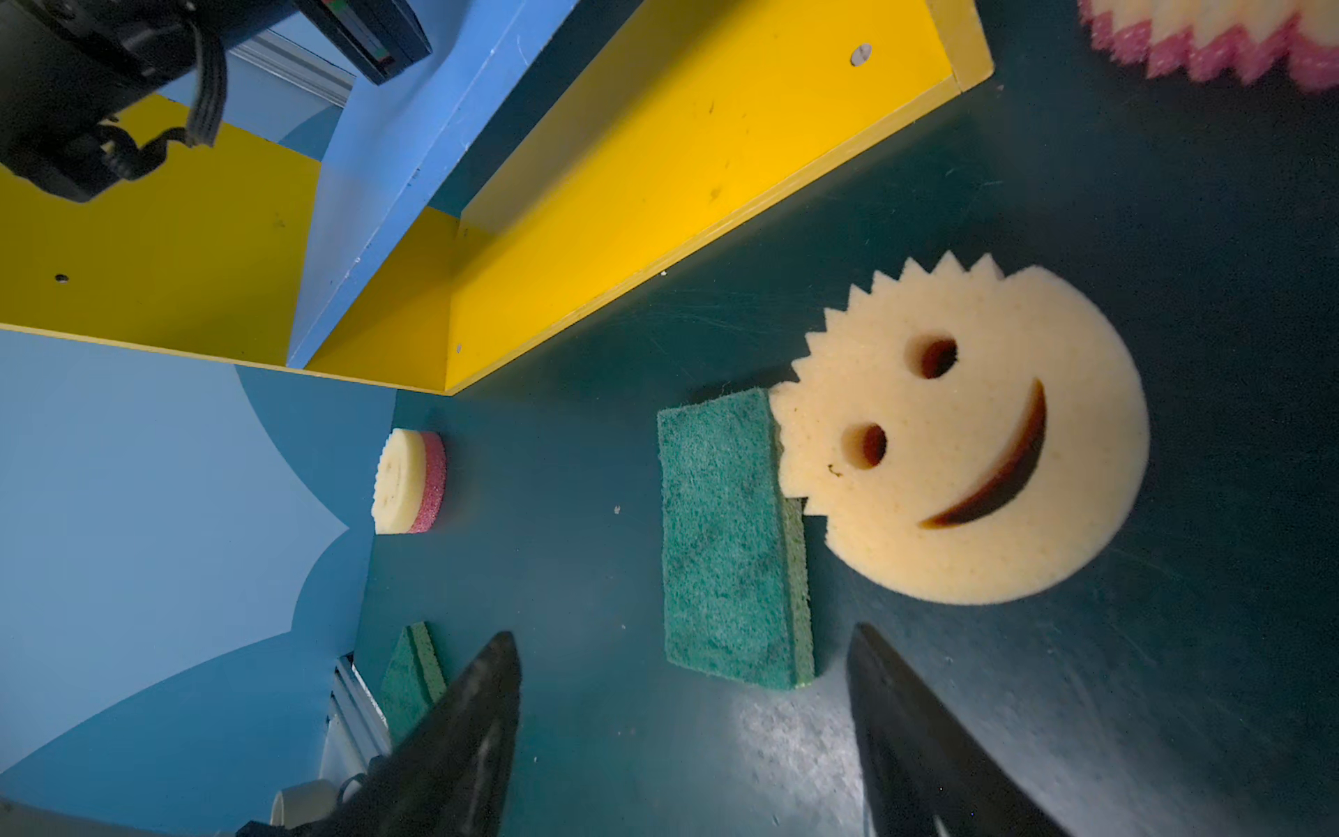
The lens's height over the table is 0.199 m.
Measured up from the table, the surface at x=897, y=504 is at 0.039 m.
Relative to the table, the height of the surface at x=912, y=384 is 0.039 m.
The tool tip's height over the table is 0.125 m.
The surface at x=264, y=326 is 0.164 m above the table.
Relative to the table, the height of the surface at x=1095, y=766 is 0.000 m.
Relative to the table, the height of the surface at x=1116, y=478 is 0.039 m.
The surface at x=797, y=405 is 0.039 m above the table.
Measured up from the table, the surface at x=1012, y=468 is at 0.029 m.
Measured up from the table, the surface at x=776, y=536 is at 0.021 m.
